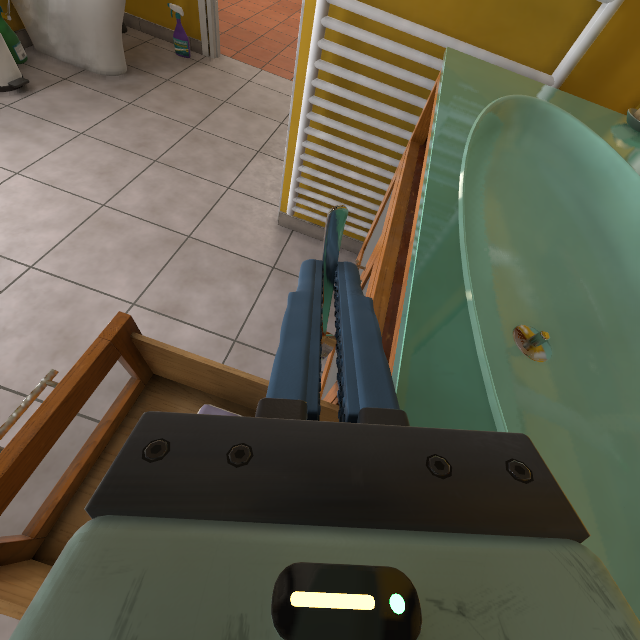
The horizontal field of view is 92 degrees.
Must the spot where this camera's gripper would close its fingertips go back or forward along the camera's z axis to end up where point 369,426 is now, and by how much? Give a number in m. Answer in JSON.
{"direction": "back", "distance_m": 0.103}

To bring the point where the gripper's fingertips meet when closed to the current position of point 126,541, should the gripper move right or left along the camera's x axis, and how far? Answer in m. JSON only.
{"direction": "left", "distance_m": 0.032}

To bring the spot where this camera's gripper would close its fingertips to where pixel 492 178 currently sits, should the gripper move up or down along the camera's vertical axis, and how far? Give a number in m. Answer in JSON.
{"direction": "up", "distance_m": 0.267}

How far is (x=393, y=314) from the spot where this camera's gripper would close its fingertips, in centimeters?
38.3

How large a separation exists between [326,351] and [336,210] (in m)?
0.128

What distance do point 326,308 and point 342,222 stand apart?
56mm

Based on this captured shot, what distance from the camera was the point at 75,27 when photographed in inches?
66.42

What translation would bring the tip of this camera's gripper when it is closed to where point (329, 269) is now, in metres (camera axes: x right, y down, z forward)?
(0.000, -0.002, -0.007)

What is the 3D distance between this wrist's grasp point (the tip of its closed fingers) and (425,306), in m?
0.146

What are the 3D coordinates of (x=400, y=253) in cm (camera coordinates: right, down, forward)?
(16.2, -13.4, 61.6)

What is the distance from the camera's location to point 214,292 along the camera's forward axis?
123.6 centimetres

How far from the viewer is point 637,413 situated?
15.01 inches

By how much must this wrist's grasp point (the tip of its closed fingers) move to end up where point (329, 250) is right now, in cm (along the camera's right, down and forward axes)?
(0.0, -1.0, -1.6)

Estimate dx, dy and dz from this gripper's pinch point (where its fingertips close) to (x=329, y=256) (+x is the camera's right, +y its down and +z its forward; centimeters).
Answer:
(0.0, -0.7, -1.3)

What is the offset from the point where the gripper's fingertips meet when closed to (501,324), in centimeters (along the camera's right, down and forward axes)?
(26.1, 3.1, 28.1)

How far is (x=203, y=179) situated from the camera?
5.180 feet

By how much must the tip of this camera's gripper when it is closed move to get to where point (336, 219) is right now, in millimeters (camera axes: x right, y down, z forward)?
(3, -20, -31)

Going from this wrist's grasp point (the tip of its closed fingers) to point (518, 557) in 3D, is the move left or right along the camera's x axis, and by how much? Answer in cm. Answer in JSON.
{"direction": "right", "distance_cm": 2.4}

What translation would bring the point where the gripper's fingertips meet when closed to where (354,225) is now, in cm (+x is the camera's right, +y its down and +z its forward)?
(15.4, -41.0, 123.9)
